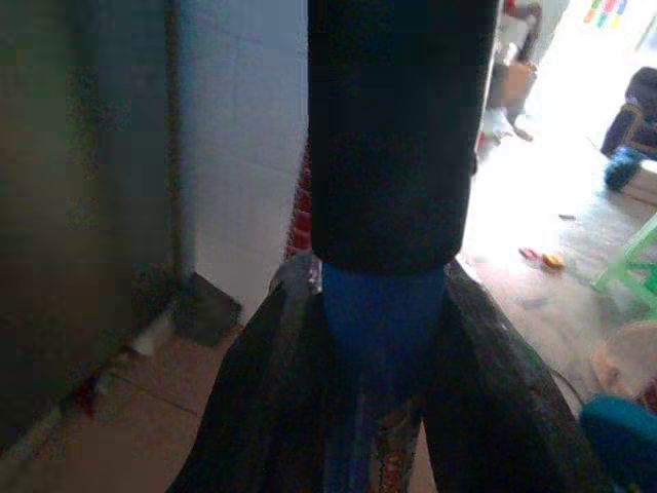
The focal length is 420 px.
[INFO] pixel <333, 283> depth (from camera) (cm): 6.9
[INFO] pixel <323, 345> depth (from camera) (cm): 6.8
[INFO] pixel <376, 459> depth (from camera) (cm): 8.2
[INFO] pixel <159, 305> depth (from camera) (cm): 105.8
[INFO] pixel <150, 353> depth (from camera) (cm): 105.0
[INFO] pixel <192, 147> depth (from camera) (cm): 98.2
